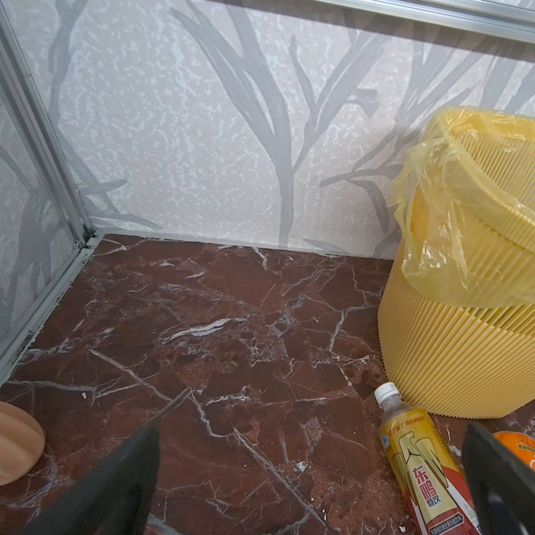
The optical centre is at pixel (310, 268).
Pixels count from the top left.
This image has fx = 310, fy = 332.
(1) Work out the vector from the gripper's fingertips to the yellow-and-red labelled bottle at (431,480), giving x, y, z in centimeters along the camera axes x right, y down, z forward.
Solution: [12.4, 14.9, 21.7]
